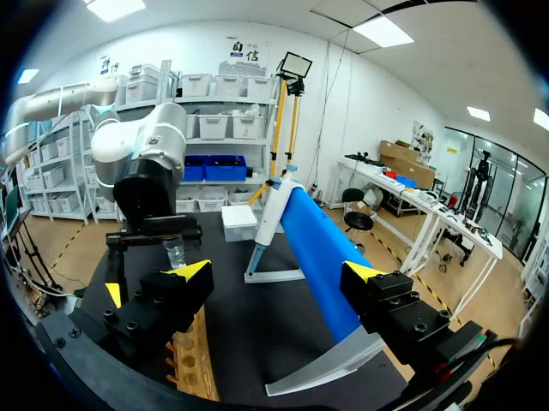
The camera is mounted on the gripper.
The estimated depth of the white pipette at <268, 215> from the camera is 11.5 inches.
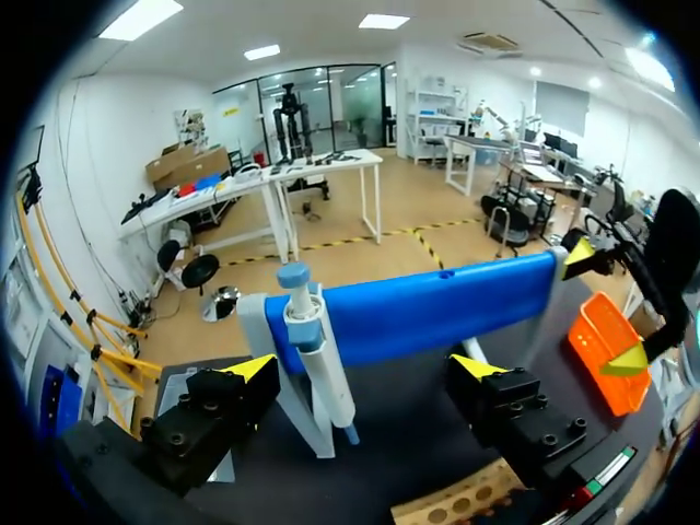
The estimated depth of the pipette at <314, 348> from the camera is 4.8 inches.
